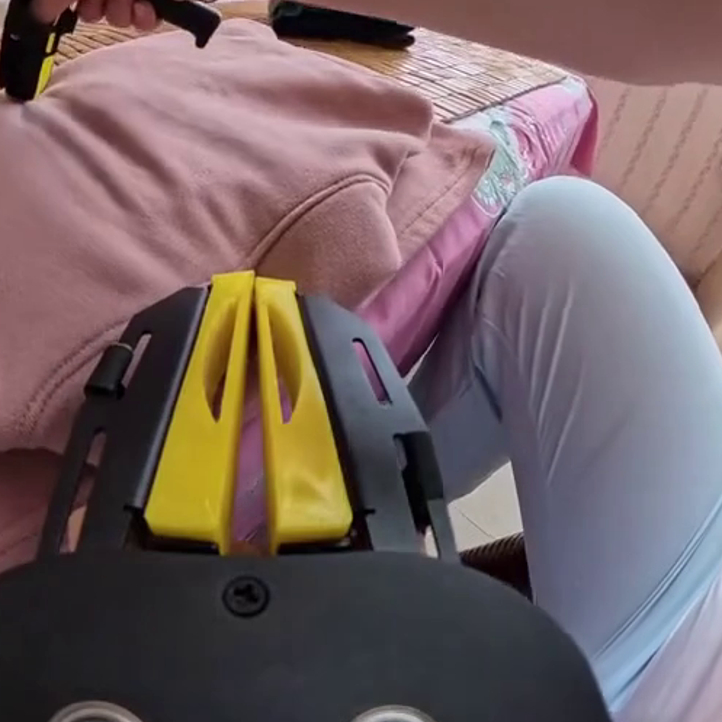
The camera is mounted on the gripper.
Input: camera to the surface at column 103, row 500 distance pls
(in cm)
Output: 6.0
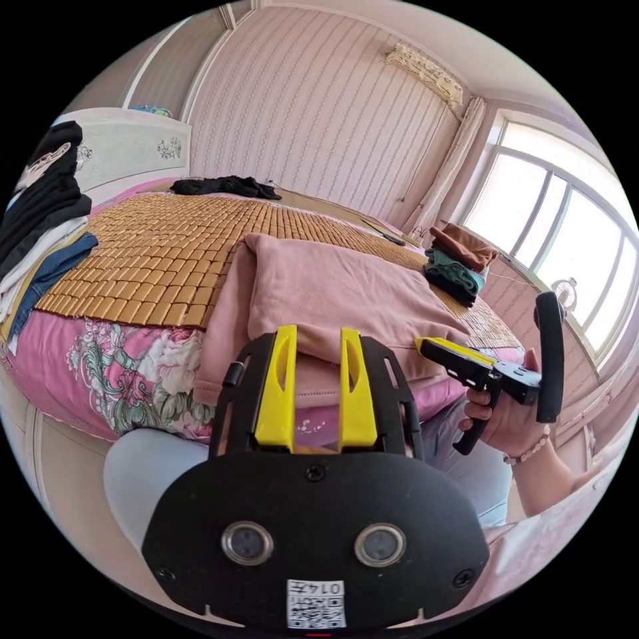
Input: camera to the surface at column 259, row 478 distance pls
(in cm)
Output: 4.3
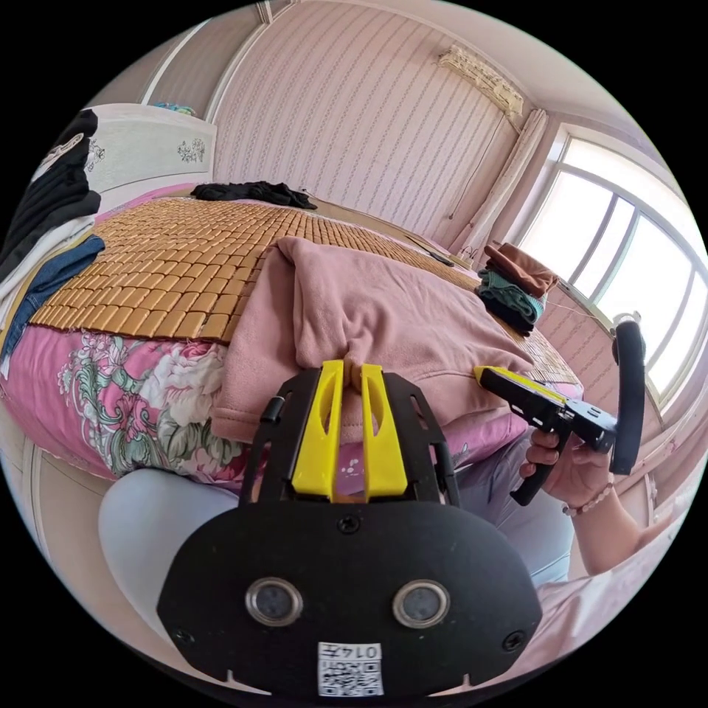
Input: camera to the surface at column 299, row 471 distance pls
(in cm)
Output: 6.4
